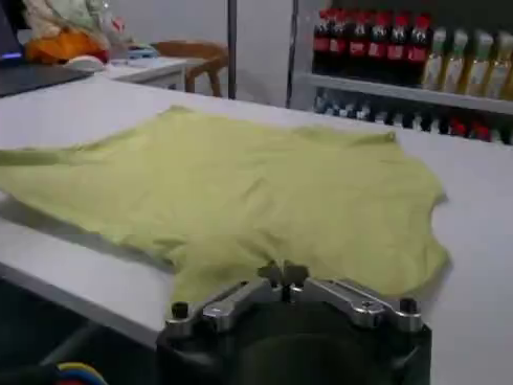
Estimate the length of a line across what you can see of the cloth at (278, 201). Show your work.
Real size ~ 46.5 cm
Edges: (37, 209), (440, 196)
Size in pixels = sqrt((440 - 37)**2 + (209 - 196)**2) = 403 px
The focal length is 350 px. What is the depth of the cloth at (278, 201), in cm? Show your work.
Distance from the camera = focal length * real size / size in pixels = 350 * 46.5 / 403 = 40.4 cm
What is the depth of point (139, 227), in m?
0.352
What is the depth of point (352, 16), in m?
1.340
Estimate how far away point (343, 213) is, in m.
0.396
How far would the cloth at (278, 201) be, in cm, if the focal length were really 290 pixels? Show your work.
Distance from the camera = focal length * real size / size in pixels = 290 * 46.5 / 403 = 33.5 cm
